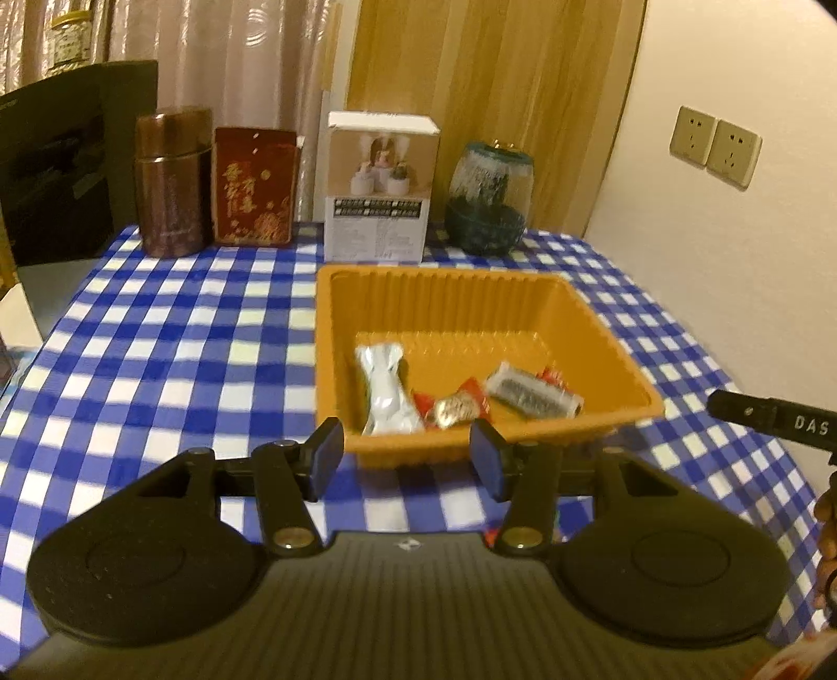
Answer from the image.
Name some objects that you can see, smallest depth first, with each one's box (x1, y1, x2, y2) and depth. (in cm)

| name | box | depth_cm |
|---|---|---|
| white snack package | [355, 343, 424, 435] | 28.8 |
| red candy wrapper | [412, 378, 490, 429] | 30.1 |
| silver snack package | [485, 361, 583, 420] | 32.4 |
| red candy wrapper | [536, 366, 566, 389] | 35.1 |
| brown metal canister | [135, 107, 213, 258] | 38.0 |
| orange plastic bin | [315, 266, 663, 467] | 41.4 |
| white brown cardboard box | [324, 111, 439, 262] | 43.7 |
| wall power socket | [670, 106, 717, 166] | 44.2 |
| glass jar | [445, 141, 534, 256] | 52.3 |

